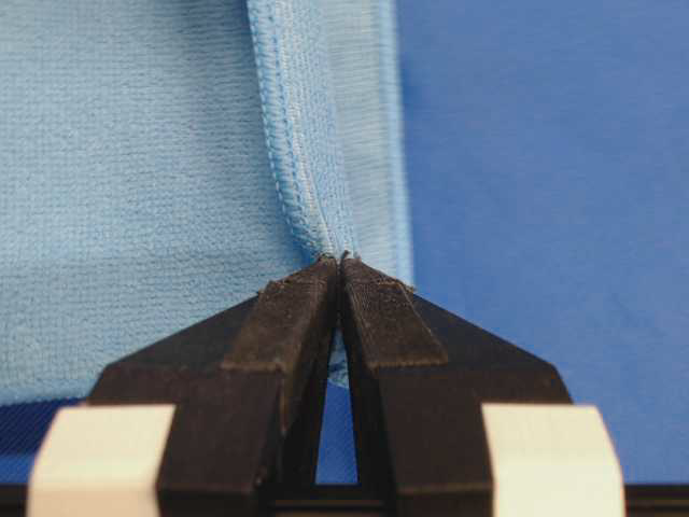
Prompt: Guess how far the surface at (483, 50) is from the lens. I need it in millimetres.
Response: 203mm

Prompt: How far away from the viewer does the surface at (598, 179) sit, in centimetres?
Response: 20.2cm

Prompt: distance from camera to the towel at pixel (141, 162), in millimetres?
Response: 182mm

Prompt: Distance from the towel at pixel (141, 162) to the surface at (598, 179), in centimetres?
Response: 13.1cm

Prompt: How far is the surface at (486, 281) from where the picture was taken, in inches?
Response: 7.7in

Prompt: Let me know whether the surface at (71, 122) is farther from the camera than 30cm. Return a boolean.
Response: false

